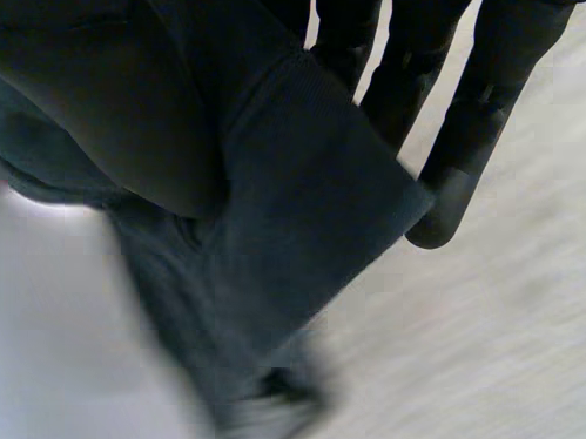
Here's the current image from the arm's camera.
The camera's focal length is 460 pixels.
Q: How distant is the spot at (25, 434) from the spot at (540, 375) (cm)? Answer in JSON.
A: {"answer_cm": 47}
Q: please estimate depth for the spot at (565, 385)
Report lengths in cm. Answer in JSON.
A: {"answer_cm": 45}
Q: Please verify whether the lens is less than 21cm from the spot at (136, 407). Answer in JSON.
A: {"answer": false}
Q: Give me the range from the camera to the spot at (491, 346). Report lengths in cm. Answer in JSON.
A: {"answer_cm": 49}
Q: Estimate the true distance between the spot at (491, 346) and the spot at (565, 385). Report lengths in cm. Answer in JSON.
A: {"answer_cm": 7}
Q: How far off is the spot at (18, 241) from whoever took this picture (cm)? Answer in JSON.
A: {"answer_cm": 50}
